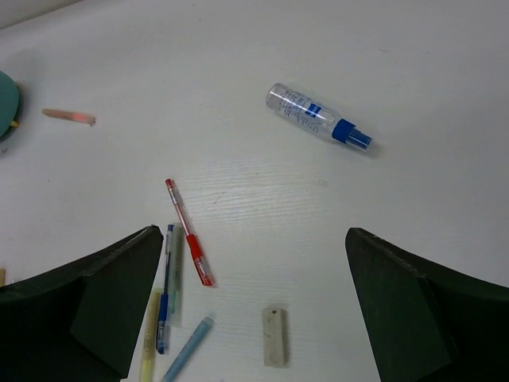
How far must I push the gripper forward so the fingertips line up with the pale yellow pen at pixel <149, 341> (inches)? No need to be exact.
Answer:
1
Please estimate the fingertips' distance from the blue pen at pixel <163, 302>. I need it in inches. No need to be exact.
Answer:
10
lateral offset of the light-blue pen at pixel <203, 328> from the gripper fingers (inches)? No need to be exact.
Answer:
left 2
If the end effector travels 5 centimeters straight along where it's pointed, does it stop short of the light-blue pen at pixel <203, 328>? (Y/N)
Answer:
N
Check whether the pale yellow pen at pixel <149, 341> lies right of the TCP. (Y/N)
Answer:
N
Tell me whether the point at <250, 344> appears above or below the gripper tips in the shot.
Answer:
below
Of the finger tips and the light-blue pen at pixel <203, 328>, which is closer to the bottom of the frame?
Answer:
the light-blue pen at pixel <203, 328>
